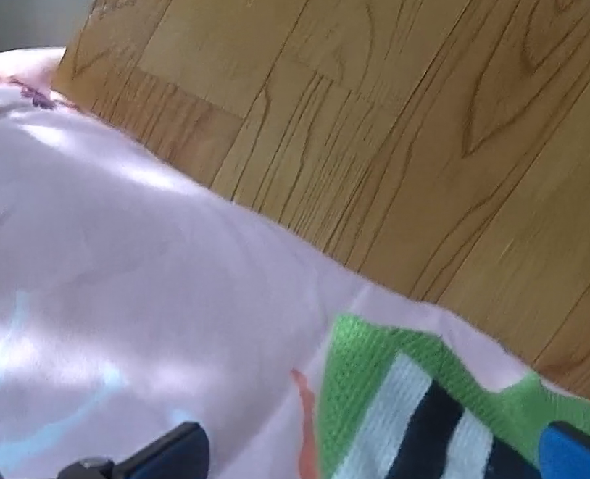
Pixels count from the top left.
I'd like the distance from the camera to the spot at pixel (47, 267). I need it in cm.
22.8 cm

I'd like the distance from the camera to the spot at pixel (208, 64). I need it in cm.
35.1 cm

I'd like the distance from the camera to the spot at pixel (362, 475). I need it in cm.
18.1 cm

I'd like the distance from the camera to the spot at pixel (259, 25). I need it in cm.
33.7 cm

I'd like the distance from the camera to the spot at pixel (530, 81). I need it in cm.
30.6 cm

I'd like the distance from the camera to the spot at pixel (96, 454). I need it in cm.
16.4 cm

